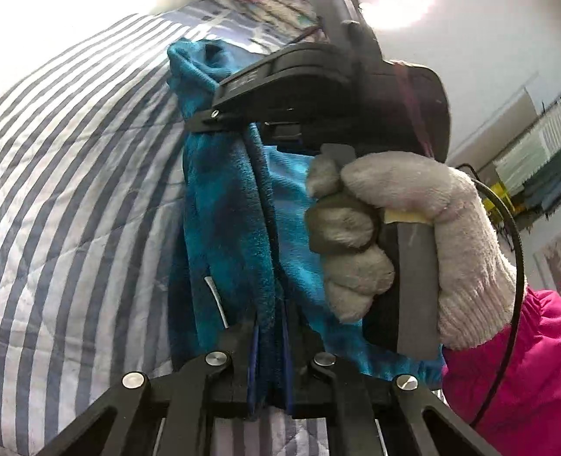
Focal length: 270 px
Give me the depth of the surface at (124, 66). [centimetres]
29.7 centimetres
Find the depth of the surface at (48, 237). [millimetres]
151 millimetres
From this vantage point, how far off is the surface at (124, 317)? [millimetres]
153 millimetres
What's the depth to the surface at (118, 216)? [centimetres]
18.8 centimetres
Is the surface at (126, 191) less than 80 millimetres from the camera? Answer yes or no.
no
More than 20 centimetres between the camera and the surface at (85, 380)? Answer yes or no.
no
